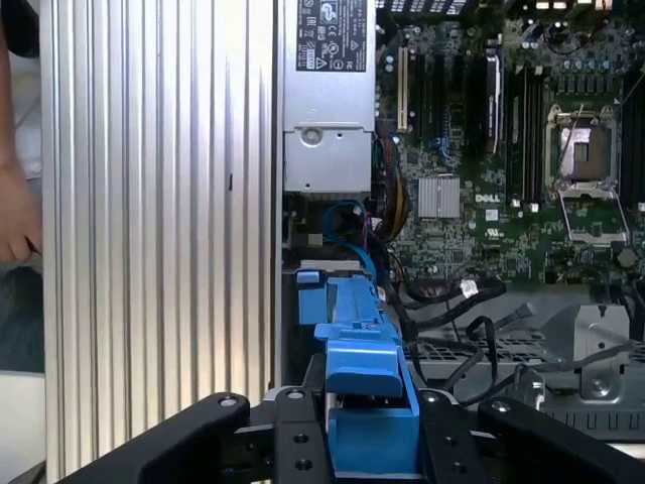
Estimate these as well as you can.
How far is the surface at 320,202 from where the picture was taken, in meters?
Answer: Roughly 0.362 m.
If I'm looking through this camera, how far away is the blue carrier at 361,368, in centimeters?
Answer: Somewhere near 10.8 cm.
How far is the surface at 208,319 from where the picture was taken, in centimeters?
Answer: I'd say 46.3 cm.
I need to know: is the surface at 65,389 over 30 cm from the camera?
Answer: Yes
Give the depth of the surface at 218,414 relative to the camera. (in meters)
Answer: It's about 0.100 m away.
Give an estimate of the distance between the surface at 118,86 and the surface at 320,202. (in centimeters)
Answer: About 28.7 cm.
